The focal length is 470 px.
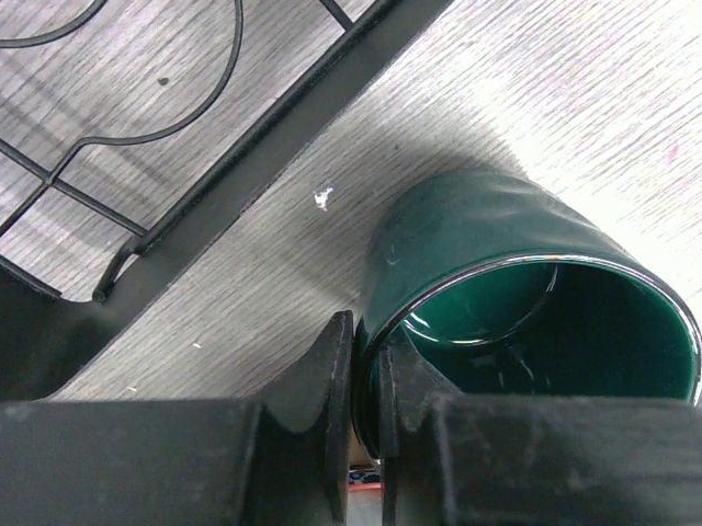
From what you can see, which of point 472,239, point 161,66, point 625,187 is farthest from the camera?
point 625,187

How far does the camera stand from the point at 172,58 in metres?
0.151

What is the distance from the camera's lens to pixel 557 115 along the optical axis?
17.8 cm

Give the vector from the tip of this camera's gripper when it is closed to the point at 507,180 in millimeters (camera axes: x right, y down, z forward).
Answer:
(53, -49, 20)

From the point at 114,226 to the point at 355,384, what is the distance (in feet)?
0.367

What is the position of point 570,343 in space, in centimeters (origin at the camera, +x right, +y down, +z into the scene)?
(7.6, 2.8, 16.0)

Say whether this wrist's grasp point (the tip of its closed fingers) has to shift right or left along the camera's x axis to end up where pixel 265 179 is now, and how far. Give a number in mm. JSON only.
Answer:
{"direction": "left", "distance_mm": 23}

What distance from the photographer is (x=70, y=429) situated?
33mm

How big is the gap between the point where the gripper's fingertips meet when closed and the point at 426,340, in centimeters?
4.8

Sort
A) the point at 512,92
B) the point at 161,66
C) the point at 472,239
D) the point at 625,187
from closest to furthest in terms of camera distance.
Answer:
the point at 472,239 < the point at 161,66 < the point at 512,92 < the point at 625,187

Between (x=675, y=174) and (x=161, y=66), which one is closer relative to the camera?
(x=161, y=66)

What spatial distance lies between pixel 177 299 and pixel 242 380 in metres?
0.048

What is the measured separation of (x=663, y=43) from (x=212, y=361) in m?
0.218

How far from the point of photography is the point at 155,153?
0.163m

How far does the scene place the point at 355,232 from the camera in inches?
7.37

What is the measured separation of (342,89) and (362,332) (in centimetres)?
5.8

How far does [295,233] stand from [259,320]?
1.63 inches

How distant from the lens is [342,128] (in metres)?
0.169

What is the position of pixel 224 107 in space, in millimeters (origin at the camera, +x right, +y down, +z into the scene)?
(-42, -52, 159)

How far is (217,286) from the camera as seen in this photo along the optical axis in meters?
0.189

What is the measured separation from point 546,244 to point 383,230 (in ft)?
0.241

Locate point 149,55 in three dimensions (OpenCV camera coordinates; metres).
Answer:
(-0.062, -0.065, 0.149)

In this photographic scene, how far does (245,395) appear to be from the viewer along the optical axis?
0.214 meters

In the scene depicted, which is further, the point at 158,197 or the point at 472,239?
the point at 158,197

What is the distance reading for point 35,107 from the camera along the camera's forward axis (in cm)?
15.1

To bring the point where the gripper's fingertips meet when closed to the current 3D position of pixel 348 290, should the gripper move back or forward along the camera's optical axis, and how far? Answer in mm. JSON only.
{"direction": "forward", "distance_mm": 49}

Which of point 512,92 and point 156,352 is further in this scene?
point 156,352
